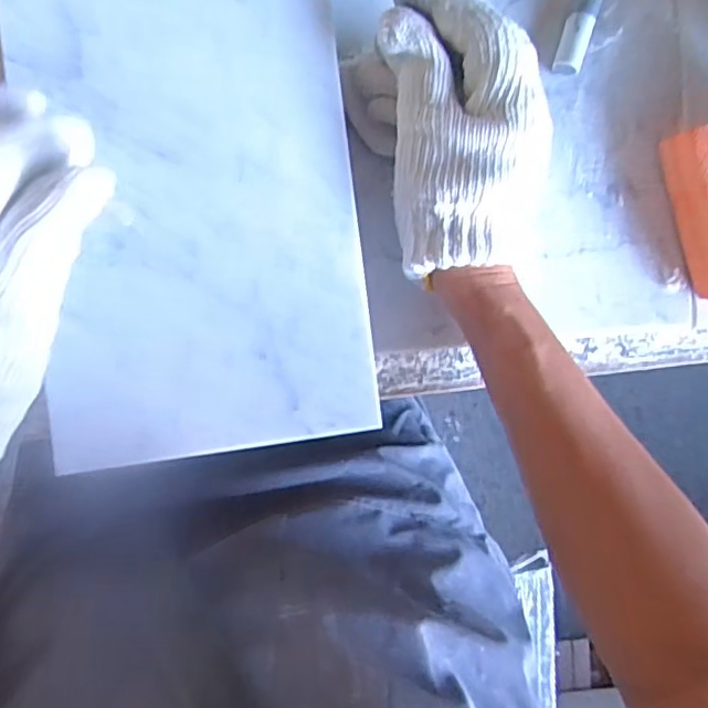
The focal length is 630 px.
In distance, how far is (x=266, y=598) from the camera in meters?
0.351

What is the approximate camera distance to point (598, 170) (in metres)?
0.358

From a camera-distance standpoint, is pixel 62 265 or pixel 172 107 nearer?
pixel 62 265

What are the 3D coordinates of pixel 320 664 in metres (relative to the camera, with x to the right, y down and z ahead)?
(-0.018, 0.152, 0.326)

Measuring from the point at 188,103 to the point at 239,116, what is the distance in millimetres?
24

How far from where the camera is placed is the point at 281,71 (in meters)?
0.284

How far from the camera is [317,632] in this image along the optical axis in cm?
34.2

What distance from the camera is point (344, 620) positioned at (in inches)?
13.97

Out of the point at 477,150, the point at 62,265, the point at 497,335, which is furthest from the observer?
the point at 497,335

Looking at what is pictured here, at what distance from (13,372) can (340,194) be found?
0.532 feet

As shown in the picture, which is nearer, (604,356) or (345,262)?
(345,262)

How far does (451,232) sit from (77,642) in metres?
0.294

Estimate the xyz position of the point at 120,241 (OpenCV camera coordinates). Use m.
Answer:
(-0.107, -0.052, 0.277)

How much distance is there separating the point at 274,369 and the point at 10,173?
144 millimetres

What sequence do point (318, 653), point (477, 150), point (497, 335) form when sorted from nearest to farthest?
point (477, 150) < point (497, 335) < point (318, 653)

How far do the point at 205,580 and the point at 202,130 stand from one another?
0.238 m

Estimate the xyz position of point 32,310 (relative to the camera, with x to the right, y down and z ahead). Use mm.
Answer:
(-114, -15, 214)

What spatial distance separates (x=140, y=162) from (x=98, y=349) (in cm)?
8.7

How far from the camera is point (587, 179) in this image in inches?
14.09

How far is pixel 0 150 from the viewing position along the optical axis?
191mm

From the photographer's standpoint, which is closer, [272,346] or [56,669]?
[272,346]

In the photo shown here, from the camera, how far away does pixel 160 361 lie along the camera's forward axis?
284 millimetres

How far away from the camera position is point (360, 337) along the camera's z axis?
305mm
